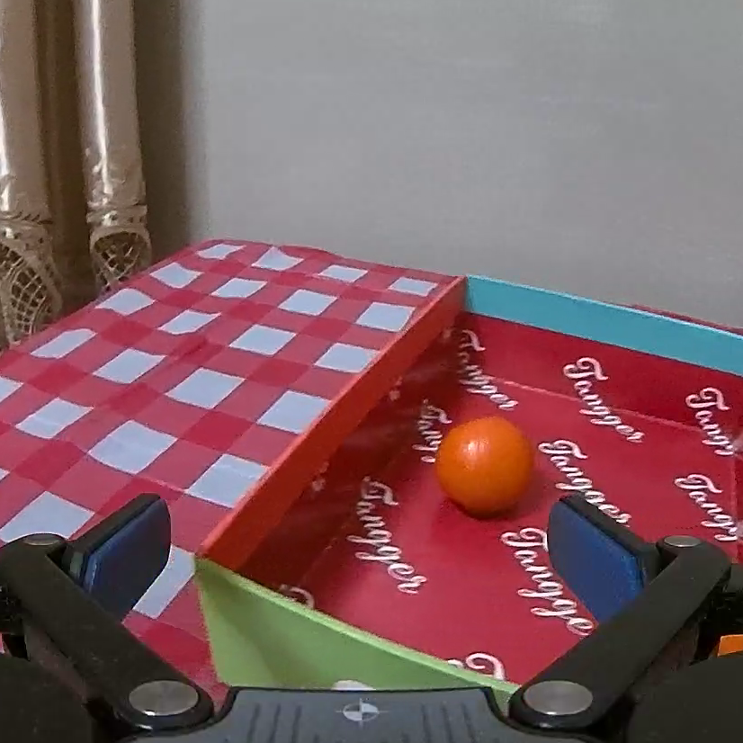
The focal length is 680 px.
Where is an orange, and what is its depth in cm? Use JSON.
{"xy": [484, 458], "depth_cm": 25.3}
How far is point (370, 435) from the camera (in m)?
0.272
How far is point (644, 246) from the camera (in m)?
0.507
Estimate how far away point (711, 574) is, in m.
0.085
